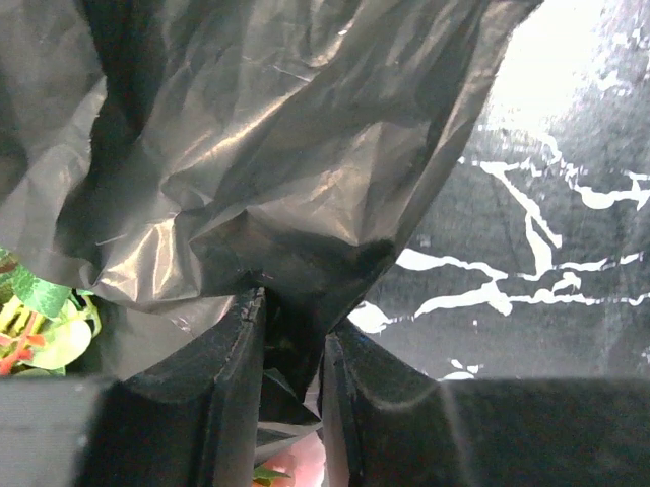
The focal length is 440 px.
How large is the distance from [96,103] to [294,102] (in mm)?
63

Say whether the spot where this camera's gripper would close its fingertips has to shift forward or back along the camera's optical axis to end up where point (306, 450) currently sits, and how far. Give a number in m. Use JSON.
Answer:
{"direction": "forward", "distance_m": 0.032}

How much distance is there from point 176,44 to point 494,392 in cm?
13.5

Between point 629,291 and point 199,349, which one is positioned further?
point 629,291

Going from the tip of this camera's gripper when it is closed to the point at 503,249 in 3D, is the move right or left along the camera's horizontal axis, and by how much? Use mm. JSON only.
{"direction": "right", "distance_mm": 71}

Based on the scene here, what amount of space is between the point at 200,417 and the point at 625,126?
0.472ft

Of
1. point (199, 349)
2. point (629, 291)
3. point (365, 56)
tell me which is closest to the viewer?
point (199, 349)

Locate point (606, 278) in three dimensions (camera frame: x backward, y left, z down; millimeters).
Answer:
(-148, -91, 11)

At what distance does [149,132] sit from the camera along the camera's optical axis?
0.448 ft

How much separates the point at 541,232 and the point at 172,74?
0.128 meters

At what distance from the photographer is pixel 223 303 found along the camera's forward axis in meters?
0.136

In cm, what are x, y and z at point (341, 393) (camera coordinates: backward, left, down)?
(-7.2, -0.3, 2.4)

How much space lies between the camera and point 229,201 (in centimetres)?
12.6

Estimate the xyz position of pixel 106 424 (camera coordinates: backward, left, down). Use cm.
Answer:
(-3.2, 1.7, 1.4)

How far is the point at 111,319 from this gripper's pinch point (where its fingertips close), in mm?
77

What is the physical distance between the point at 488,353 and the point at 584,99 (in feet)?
0.290

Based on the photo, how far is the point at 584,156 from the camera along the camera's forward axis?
0.138 metres

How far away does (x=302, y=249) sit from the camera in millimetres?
124

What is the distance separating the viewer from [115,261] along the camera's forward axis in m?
0.135

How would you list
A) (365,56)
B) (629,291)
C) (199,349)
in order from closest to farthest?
1. (199,349)
2. (365,56)
3. (629,291)

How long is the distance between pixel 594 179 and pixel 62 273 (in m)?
0.170

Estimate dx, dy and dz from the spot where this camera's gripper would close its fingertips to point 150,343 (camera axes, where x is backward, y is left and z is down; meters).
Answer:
(-0.021, 0.057, 0.021)

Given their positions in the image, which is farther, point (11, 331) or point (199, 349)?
point (11, 331)

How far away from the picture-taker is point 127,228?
13.4 centimetres

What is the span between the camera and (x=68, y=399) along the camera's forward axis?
31 mm

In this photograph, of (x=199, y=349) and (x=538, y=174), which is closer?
(x=199, y=349)

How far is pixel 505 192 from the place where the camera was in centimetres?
14.4
